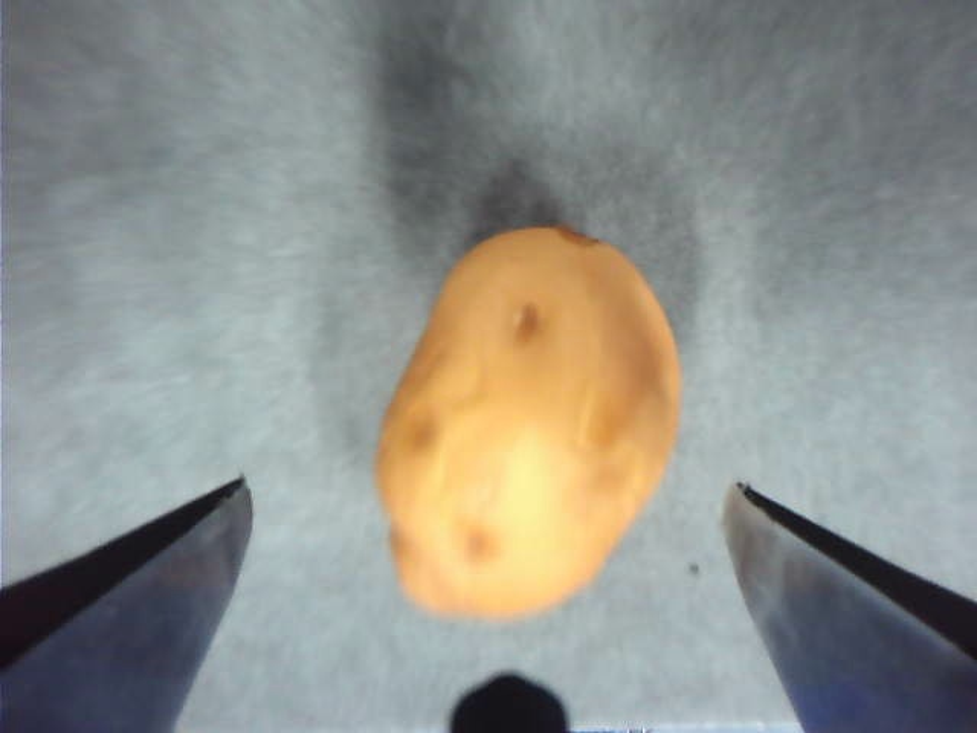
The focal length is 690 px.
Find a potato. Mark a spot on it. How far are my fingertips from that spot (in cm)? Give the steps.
Where the fingertips would meet: pixel (500, 497), depth: about 13.4 cm
Potato: pixel (530, 423), depth: about 14.3 cm
Ahead = object depth - fingertip depth = 14.3 - 13.4 = 0.9 cm
Right of the fingertips: about 0.6 cm
Down from the fingertips: about -1.3 cm
Total distance = sqrt(ahead^2 + right^2 + down^2) = sqrt(0.9^2 + 0.6^2 + (-1.3)^2) = 1.7 cm
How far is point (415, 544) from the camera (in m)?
0.16
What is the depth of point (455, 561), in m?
0.15
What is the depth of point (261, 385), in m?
0.21
